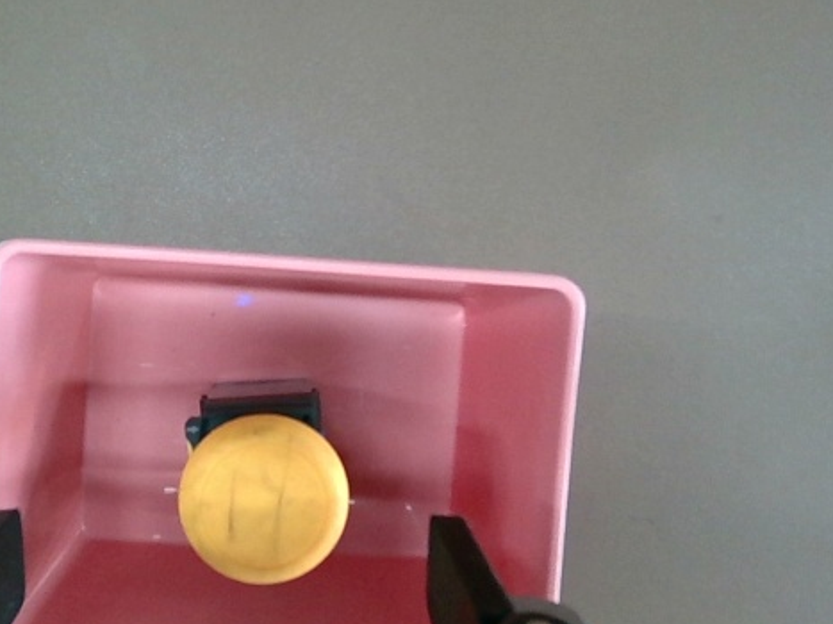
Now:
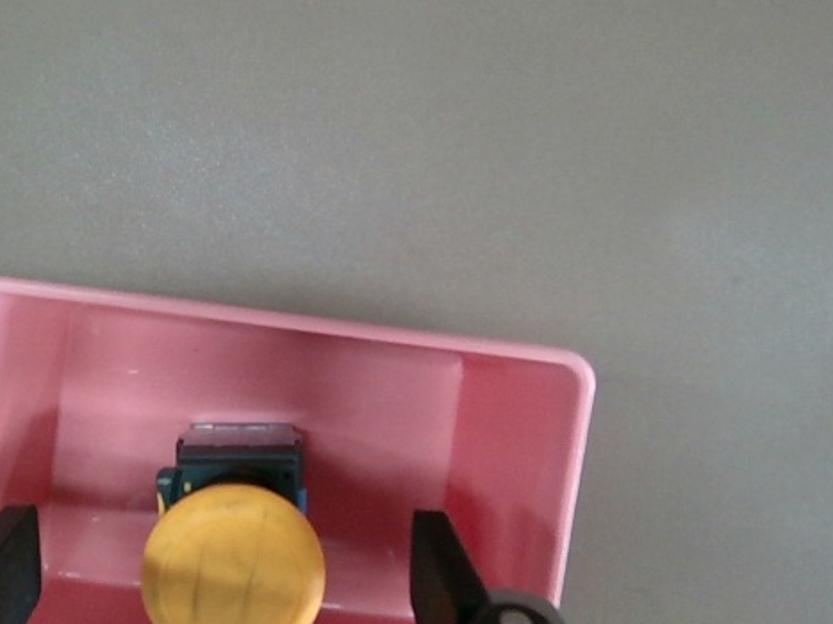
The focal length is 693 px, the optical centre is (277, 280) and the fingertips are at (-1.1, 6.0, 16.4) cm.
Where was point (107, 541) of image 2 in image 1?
[139, 501]
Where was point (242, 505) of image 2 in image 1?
[268, 431]
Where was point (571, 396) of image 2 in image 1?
[564, 322]
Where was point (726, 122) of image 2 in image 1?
[698, 69]
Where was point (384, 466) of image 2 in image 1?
[396, 415]
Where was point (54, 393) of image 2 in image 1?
[82, 366]
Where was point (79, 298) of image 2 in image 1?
[105, 257]
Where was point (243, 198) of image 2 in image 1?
[248, 169]
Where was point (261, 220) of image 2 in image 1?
[266, 189]
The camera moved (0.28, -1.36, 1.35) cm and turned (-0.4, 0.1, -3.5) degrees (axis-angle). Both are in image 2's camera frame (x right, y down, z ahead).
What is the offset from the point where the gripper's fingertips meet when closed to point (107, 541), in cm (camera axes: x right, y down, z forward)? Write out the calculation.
Match in image 1: (139, 501)
Lens distortion: small
Without the rotation = (139, 501) rotated by (0.4, -0.1, 3.5) degrees = (125, 487)
Disparity in y = 487 - 541 = -54 px
Pixels from centre = 487 - 280 = 207 px
Depth = (focal length * move down - pixels from centre * move ahead) / disparity = (693 * (-1.36) - 207 * 1.35) / (-54) = (-942.48 - 279.45) / (-54) = -1221.93 / (-54) = 22.6 cm
Right of the camera = (x - centre x) * depth / focal length = (107 - 277) * 22.6 / 693 = -5.5 cm
Down from the camera = (y - centre y) * depth / focal length = (541 - 280) * 22.6 / 693 = 8.5 cm
From the fingertips = (right, down, depth) - fingertips = (-5.5, 8.5, 22.6) - (-1.1, 6.0, 16.4) = (-4.4, 2.5, 6.2) cm
If I closed now, would that point be between the fingertips? no
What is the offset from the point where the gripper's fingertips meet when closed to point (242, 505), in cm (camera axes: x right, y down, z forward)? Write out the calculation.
Match in image 1: (268, 431)
Lens distortion: small
Without the rotation = (268, 431) rotated by (0.4, -0.1, 3.5) degrees = (258, 425)
Disparity in y = 425 - 505 = -80 px
Pixels from centre = 425 - 280 = 145 px
Depth = (focal length * move down - pixels from centre * move ahead) / disparity = (693 * (-1.36) - 145 * 1.35) / (-80) = (-942.48 - 195.75) / (-80) = -1138.23 / (-80) = 14.2 cm
Right of the camera = (x - centre x) * depth / focal length = (242 - 277) * 14.2 / 693 = -0.7 cm
Down from the camera = (y - centre y) * depth / focal length = (505 - 280) * 14.2 / 693 = 4.6 cm
From the fingertips = (right, down, depth) - fingertips = (-0.7, 4.6, 14.2) - (-1.1, 6.0, 16.4) = (0.4, -1.4, -2.2) cm
If I closed now, would that point be between the fingertips? maybe
